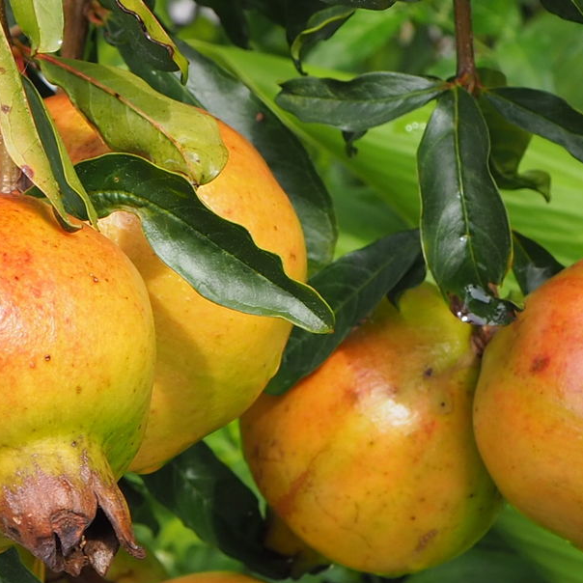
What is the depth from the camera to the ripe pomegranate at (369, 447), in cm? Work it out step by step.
Edges: (413, 288), (413, 574)
Physical size across the view ≈ 8.0 cm
Apparent size = 574 - 288 = 286 px
Focal length ≈ 3050 px
Depth = focal length × physical size / apparent size = 3050 × 8.0 / 286 = 85.3 cm
